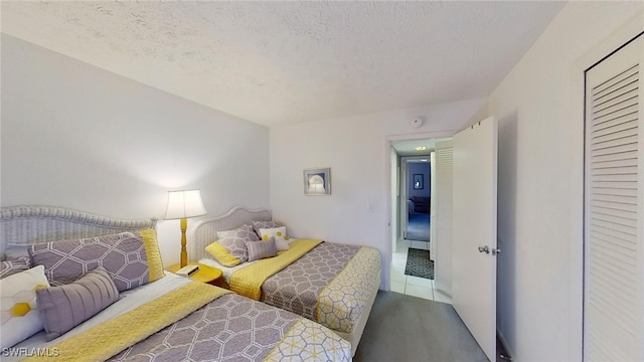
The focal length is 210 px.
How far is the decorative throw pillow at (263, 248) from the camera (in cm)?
236.5
